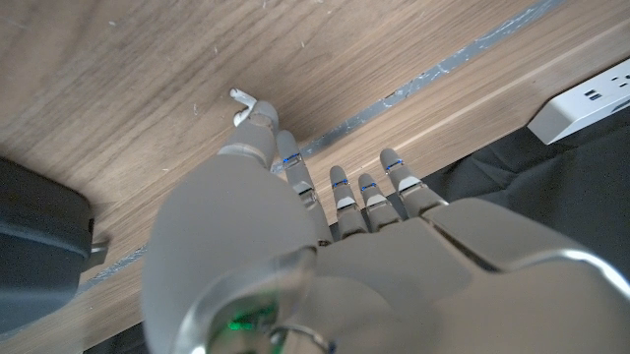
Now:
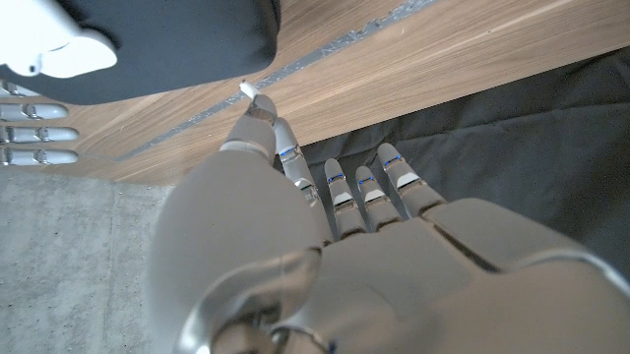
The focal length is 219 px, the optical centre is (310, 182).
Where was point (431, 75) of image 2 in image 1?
[329, 202]
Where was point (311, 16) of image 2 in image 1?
[161, 203]
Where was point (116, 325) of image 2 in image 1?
out of view
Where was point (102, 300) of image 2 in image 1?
out of view
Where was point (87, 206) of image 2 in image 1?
out of view
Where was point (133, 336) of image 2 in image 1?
out of view
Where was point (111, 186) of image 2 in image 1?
out of view
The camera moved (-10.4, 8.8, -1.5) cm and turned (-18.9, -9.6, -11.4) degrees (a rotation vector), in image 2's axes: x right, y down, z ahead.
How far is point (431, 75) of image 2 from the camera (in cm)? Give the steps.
In image 1: (329, 202)
Lens distortion: small, but non-square pixels can throw off triangulation
Depth ≈ 36.4 cm
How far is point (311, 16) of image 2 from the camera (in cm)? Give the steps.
In image 1: (161, 203)
Lens distortion: small, but non-square pixels can throw off triangulation
Depth ≈ 24.0 cm
